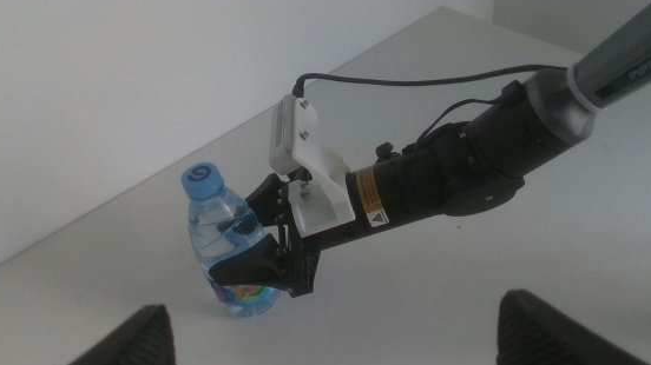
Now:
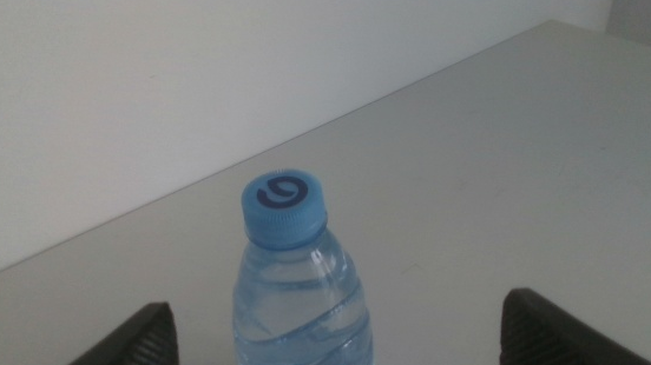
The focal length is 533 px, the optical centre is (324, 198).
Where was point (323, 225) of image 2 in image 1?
[222, 185]
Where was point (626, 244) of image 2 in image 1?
hidden
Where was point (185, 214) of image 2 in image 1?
[157, 169]
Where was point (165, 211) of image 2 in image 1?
[142, 168]
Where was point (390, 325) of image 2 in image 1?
hidden
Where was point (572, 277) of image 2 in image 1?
hidden
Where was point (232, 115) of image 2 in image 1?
[181, 94]
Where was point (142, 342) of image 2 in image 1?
on the gripper
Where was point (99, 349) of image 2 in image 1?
on the gripper
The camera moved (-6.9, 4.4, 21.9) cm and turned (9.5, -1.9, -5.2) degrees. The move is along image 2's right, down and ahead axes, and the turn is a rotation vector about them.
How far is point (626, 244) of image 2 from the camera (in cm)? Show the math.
Same point in image 1: hidden, so can't triangulate
Depth ≈ 38.7 cm
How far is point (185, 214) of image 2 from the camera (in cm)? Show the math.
Same point in image 1: (157, 169)
Lens distortion: small
With the camera's turn undone = (157, 169) rotated by (-9.5, 1.9, 5.2) degrees = (175, 243)
Disparity in y = 243 - 214 = 29 px
Pixels from centre = 243 - 198 = 45 px
Depth = (focal length · move down - pixels from centre · move ahead) / disparity = (533 · 4.4 - 45 · 21.9) / 29 = (2345.2 - 985.5) / 29 = 1359.7 / 29 = 46.9 cm
